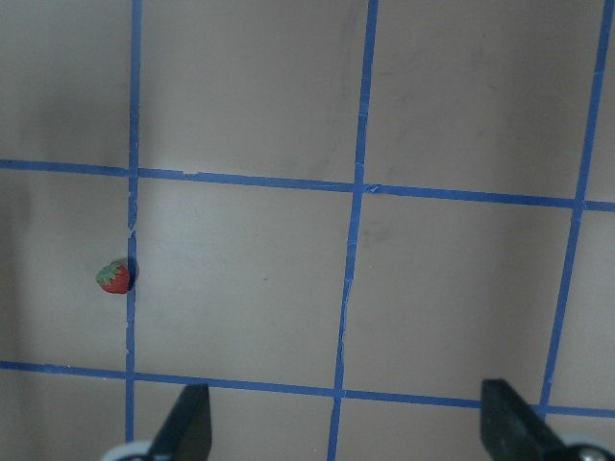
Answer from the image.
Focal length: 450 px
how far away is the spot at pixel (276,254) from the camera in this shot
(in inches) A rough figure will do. about 19in
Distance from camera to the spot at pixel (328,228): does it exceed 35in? nope
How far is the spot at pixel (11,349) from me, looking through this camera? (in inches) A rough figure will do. about 20in
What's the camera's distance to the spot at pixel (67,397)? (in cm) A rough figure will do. about 53cm
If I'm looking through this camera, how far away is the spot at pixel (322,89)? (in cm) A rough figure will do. about 46cm
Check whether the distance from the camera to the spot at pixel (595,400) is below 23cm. nope
